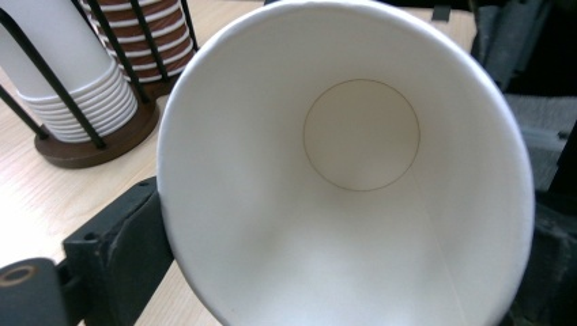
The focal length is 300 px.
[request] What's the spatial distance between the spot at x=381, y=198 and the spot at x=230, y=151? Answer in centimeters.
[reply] Around 5.2 cm.
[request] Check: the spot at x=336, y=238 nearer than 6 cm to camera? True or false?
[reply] false
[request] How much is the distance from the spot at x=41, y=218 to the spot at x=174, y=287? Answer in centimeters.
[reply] About 12.5 cm.
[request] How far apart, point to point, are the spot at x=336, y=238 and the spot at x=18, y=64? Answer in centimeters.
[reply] Estimated: 24.6 cm.
